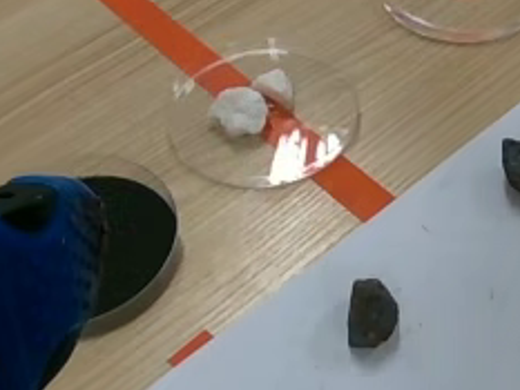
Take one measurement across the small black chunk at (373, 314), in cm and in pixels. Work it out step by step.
Real size ≈ 2.6 cm
Endpoints: (373, 279), (373, 346)
Size in pixels = 346 - 279 = 67 px
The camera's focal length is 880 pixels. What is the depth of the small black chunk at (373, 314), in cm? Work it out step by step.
Distance = focal length · real size / size in pixels = 880 · 2.6 / 67 = 34.1 cm
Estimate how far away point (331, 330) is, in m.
0.351
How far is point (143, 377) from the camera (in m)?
0.340
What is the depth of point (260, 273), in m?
0.368
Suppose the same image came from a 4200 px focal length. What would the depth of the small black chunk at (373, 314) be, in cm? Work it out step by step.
Distance = focal length · real size / size in pixels = 4200 · 2.6 / 67 = 163.0 cm
